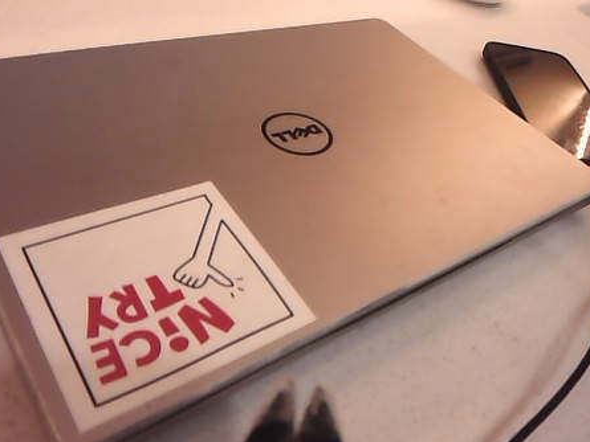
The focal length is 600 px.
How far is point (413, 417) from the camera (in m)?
0.240
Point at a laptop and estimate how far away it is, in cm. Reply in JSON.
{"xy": [180, 208], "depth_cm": 26.9}
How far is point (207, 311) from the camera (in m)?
0.231
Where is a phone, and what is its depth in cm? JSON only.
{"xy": [540, 84], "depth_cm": 49.4}
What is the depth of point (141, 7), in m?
0.452
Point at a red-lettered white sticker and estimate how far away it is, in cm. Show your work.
Position in the image: (151, 291)
Edges: (38, 335), (256, 240)
Span in pixels = √((256 - 38)² + (335 - 240)²) = 238 px
Real span ≈ 8.9 cm
Distance = focal length · real span / span in pixels = 600 · 8.9 / 238 = 22.4 cm
